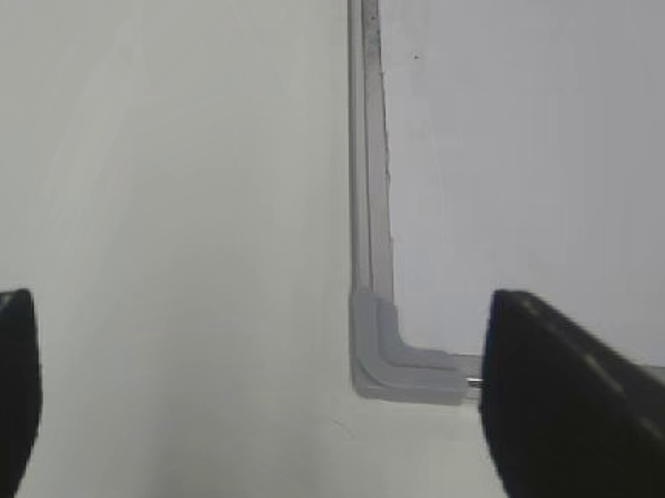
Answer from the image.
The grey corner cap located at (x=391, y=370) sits 12.5 inches from the camera.
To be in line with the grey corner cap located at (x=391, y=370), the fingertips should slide 2.4 inches to the right.
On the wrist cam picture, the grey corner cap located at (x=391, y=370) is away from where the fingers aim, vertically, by 5.0 inches down.
